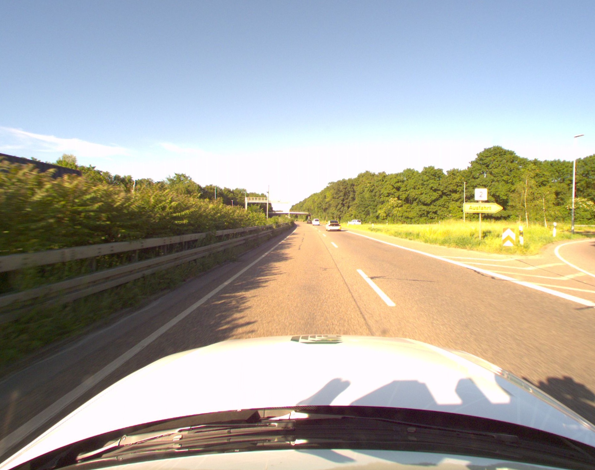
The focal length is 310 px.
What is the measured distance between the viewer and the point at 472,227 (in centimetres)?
2226

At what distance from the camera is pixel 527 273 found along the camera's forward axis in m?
8.45

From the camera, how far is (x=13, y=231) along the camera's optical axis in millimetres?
4507

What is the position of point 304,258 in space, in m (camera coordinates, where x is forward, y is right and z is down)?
(12.45, 0.31, 0.91)

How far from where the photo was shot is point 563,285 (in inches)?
271

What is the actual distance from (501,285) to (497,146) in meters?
70.5

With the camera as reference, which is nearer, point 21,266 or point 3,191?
point 3,191

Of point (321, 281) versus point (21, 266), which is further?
point (321, 281)

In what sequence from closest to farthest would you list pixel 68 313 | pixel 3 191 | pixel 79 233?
pixel 3 191 → pixel 68 313 → pixel 79 233

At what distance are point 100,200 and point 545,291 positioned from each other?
8632 mm

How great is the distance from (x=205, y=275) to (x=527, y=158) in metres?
70.3

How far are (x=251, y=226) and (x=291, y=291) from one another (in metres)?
14.2

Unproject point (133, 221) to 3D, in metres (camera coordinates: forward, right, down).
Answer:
(6.76, -3.47, -0.30)

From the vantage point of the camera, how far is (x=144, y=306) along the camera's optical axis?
598 cm

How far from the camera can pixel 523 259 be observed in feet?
36.7

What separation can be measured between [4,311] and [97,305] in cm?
126

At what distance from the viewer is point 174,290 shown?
23.5ft

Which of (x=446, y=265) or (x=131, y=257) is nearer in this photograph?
(x=131, y=257)

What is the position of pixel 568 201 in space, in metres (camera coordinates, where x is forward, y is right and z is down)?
(56.93, 52.36, -6.44)

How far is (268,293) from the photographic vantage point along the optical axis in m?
6.73

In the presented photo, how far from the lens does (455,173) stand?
70770 millimetres

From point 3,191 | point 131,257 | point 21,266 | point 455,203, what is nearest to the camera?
point 3,191

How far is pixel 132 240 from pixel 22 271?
105 inches
